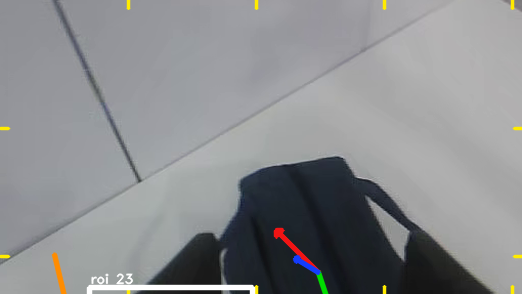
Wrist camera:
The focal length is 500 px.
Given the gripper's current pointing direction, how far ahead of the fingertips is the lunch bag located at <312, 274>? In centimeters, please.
21.9 cm

